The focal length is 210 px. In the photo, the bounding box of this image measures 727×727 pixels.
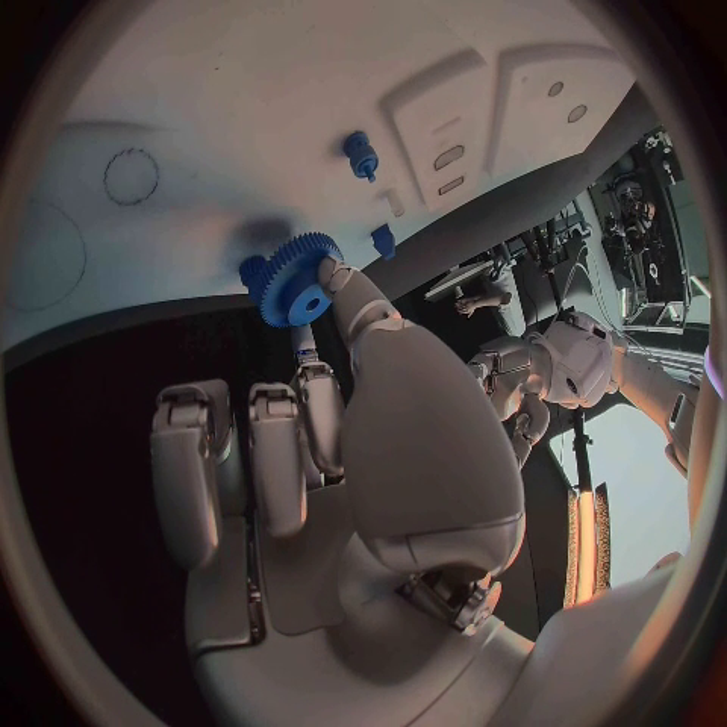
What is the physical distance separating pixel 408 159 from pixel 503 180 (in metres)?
0.15

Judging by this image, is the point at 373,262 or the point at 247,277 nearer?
the point at 247,277

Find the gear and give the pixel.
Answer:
(296, 279)

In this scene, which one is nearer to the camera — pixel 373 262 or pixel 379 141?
pixel 379 141

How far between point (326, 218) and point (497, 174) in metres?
0.17

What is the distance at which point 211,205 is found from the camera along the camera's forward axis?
7.7cm

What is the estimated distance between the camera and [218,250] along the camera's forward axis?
0.354ft

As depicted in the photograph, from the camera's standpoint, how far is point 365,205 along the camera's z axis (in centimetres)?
14.5

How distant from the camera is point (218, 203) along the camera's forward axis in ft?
0.26

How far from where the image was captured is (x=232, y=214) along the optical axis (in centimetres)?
9.1

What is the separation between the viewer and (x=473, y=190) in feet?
0.54

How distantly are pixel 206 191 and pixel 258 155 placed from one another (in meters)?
0.03

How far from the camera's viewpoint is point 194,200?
68 mm

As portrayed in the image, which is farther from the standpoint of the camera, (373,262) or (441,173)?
(373,262)

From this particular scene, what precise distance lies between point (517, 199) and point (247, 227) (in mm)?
361

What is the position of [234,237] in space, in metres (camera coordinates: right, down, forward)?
(-0.078, -0.063, 0.107)

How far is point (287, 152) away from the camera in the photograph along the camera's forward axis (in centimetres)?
7.5

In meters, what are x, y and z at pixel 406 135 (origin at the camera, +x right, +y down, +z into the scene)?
(0.027, -0.098, 0.083)
